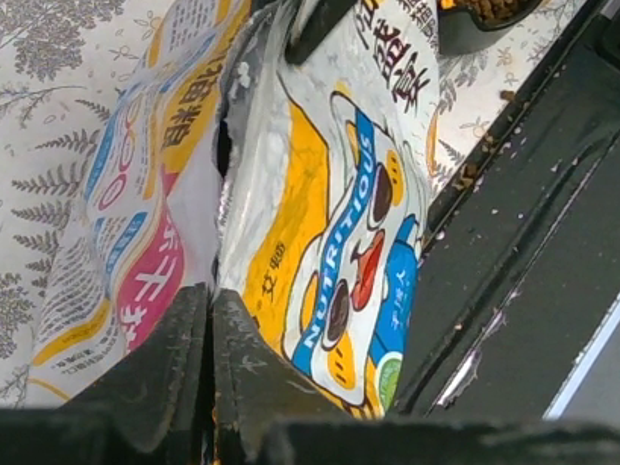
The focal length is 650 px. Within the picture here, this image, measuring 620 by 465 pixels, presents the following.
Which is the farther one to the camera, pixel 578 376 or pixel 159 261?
pixel 578 376

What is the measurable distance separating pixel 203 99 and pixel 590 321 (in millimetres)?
357

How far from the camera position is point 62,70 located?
0.435 meters

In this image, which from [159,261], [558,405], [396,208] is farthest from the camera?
[558,405]

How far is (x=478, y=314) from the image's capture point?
450 millimetres

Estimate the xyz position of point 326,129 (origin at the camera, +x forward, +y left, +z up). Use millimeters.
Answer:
(202, -4, 32)

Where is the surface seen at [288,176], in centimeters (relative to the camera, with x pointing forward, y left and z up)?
(17.7, 0.6, 1.5)

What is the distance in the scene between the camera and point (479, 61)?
49.8cm

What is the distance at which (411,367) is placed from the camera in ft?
1.422

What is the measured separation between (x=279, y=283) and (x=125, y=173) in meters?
0.105

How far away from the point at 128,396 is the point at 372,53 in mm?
215

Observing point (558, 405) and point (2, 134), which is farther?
point (558, 405)

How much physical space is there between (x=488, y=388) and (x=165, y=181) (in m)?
0.310

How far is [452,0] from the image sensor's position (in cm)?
44.3

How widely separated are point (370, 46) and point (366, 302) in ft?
0.339

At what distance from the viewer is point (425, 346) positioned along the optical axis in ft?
1.439

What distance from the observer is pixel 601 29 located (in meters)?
0.521

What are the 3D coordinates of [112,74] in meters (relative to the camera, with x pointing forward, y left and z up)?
(0.441, 0.139, 0.111)

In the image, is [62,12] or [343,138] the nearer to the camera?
[343,138]

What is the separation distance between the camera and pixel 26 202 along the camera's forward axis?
16.13 inches

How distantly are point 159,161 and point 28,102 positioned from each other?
26.6cm

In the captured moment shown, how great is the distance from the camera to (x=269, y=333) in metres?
0.183

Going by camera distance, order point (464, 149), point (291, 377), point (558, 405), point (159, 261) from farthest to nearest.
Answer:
1. point (464, 149)
2. point (558, 405)
3. point (159, 261)
4. point (291, 377)
